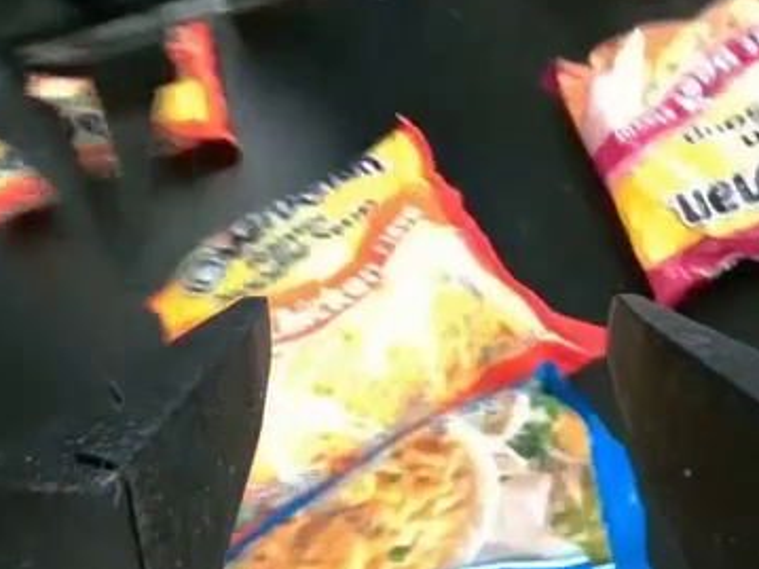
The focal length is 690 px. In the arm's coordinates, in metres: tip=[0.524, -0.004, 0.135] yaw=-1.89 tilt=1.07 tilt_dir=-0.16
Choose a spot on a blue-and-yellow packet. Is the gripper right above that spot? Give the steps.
Blue-and-yellow packet: at (459, 496)
Going straight down, the gripper lands at: (530, 498)
Gap right in the picture ≈ -0.017 m
Gap up in the picture ≈ 0.002 m
Picture right, in the arm's axes = (cos(yaw), sin(yaw)) = (cos(-1.89), sin(-1.89)) = (-0.314, -0.949)
Picture up, in the arm's axes = (-sin(yaw), cos(yaw)) = (0.949, -0.314)
Move = gap right × picture right + gap up × picture up = -0.017 × (-0.314, -0.949) + 0.002 × (0.949, -0.314) = (0.007, 0.016) m
Goal = tip + move = (0.524, -0.004) + (0.007, 0.016) = (0.531, 0.012) m
Distance to move = √(0.007² + 0.016²) = 0.017 m
Lined up (within 0.02 m)? 0.017 < 0.02, so yes
